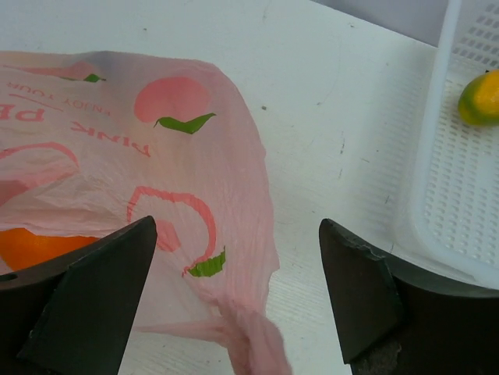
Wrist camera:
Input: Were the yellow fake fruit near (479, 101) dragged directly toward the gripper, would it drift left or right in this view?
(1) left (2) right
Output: 1
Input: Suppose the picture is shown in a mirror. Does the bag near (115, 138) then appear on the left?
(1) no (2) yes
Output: 1
